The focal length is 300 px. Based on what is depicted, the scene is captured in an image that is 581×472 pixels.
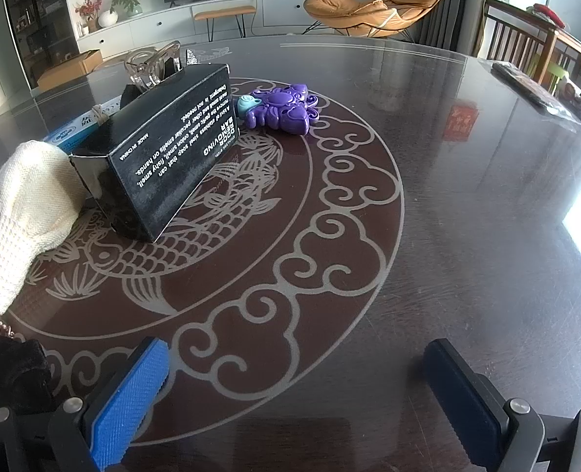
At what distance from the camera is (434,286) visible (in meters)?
0.129

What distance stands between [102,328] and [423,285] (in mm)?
152

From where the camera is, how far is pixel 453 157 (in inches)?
7.76

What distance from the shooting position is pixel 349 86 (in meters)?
0.272

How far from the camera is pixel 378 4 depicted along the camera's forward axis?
49.84 inches

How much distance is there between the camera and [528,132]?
9.54 inches

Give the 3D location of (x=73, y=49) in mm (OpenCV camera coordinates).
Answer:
(-2036, -1804, 1881)

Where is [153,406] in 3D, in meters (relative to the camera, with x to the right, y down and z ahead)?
(-0.055, 0.066, 0.096)

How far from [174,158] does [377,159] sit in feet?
0.415

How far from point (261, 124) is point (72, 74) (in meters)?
2.773

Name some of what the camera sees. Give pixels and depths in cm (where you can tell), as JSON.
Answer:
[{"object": "mitt", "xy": [26, 216]}, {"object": "purple toy", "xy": [284, 106], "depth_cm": 20.0}, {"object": "black box", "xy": [162, 147], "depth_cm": 13.3}, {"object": "dark flat packet", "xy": [533, 89]}]

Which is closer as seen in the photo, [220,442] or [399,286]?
[220,442]

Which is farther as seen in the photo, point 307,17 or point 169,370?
point 307,17

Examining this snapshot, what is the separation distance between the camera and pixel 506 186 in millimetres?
178

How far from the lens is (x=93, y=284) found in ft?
0.431

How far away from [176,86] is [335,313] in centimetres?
14.2

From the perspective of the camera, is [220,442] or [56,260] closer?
[220,442]

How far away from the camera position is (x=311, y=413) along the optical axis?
9.7 centimetres
